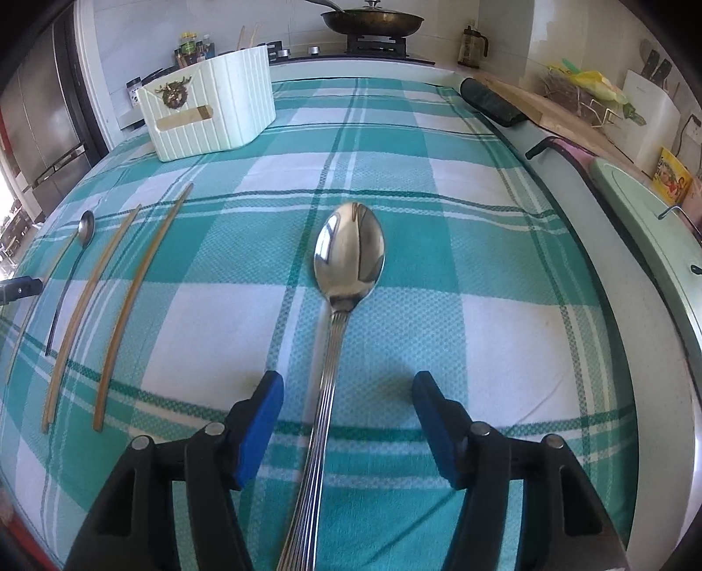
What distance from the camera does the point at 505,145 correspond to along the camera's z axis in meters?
0.25

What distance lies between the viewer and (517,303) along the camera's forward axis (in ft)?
0.46

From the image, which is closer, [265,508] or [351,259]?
[265,508]

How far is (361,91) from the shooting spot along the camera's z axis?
40.1 centimetres

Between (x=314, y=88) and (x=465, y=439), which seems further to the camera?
(x=314, y=88)

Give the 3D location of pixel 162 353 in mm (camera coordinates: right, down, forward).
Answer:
(-106, 28, 128)

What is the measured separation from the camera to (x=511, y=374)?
4.65 inches

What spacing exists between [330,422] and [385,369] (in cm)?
3.6

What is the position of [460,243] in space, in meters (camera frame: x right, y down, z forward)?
(0.076, -0.040, 0.167)

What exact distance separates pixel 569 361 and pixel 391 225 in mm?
147

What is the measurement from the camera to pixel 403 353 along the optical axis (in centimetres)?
12.8

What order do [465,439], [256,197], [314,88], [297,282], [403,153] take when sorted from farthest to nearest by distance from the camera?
[314,88] > [403,153] > [256,197] > [297,282] > [465,439]

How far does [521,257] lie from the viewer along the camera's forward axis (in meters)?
0.16

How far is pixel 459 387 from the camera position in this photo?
117 mm

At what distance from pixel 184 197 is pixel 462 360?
0.27m

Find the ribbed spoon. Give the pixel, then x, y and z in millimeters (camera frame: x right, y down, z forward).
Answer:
(347, 281), at (1, -12, 143)

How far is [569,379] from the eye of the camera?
0.11 metres

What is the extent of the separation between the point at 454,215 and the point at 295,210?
0.390 feet
